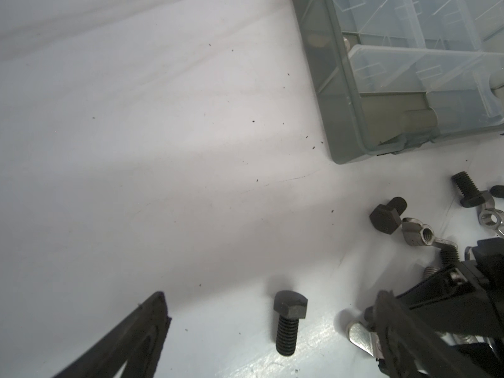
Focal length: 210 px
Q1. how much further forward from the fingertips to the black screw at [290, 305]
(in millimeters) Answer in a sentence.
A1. The forward offset of the black screw at [290, 305] from the gripper's fingertips along the tool axis is 27mm.

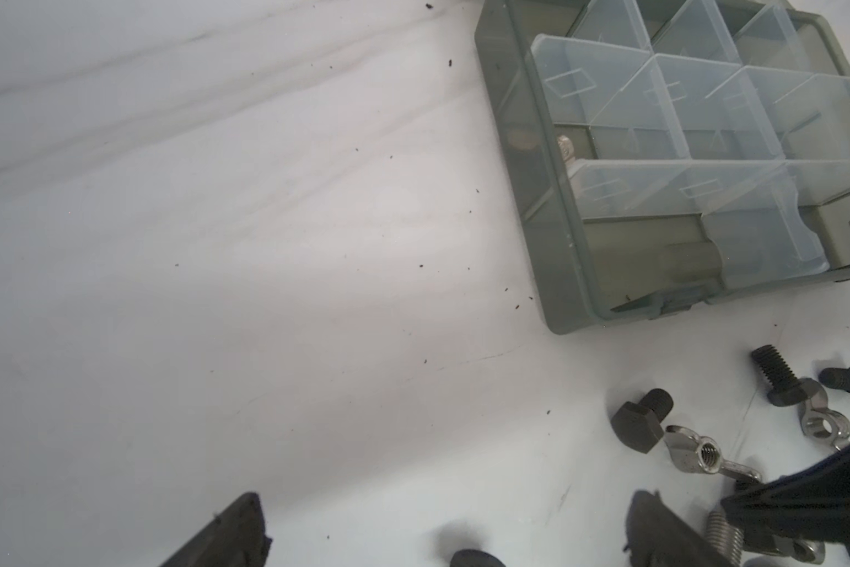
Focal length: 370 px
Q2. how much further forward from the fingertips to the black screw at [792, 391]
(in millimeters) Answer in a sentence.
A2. The forward offset of the black screw at [792, 391] from the gripper's fingertips along the tool axis is 115mm.

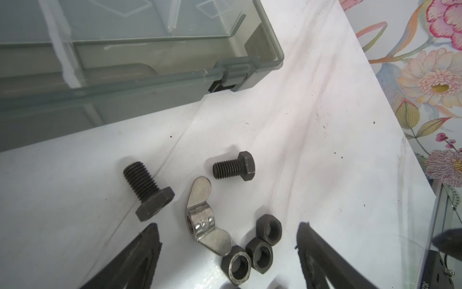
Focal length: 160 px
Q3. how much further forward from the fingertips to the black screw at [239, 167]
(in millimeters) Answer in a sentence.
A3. The forward offset of the black screw at [239, 167] from the gripper's fingertips along the tool axis is 51mm.

